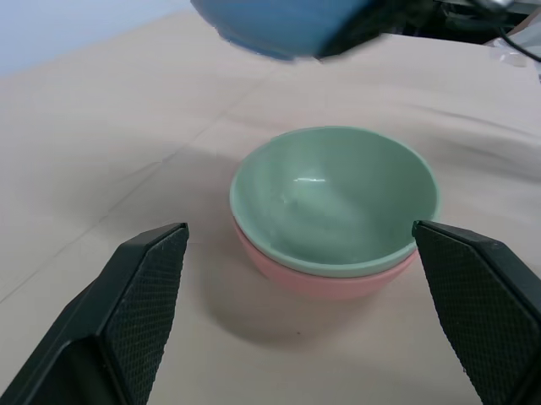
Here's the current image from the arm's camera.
(1) Looking at this photo, what's the depth of point (317, 316), in inches? Number only.
Solution: 8.7
(2) dist point (41, 215) to point (207, 142), in inches? Number only.
Solution: 7.2
(3) Depth check: is point (207, 142) in front of point (270, 205) from the camera's point of view?
Solution: No.
(4) What's the range from the camera to point (351, 129), in inches? Number only.
Solution: 10.6
(5) What's the depth of point (368, 266) in this frame, in inches? Number only.
Solution: 7.0
(6) What's the depth to point (158, 174), in inches? Number only.
Solution: 13.7
(7) What's the z-distance of point (41, 215) from the camera, in inches? Number only.
Solution: 12.0
